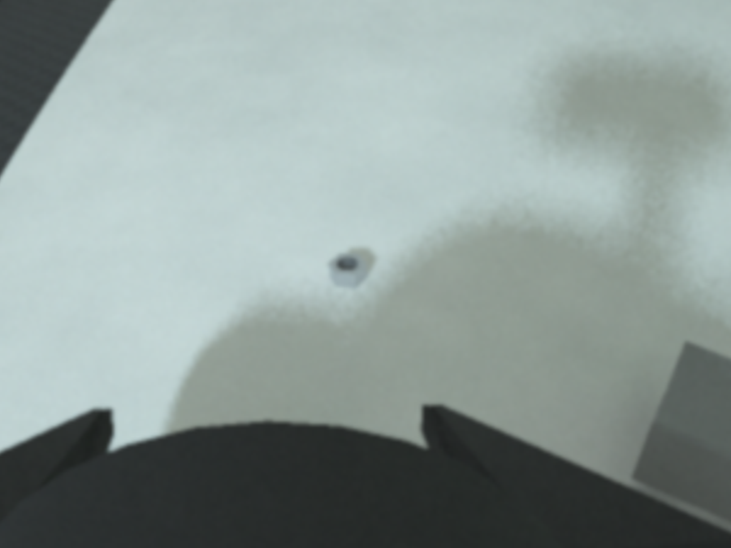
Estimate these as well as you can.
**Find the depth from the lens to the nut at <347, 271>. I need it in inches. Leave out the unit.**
8.9

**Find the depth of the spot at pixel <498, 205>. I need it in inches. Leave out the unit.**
10.1

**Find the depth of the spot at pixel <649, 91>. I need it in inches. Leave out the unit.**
12.7

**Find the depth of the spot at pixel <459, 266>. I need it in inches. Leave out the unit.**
9.2

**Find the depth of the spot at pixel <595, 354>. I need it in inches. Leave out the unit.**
8.1

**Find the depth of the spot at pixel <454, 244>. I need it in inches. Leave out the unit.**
9.5

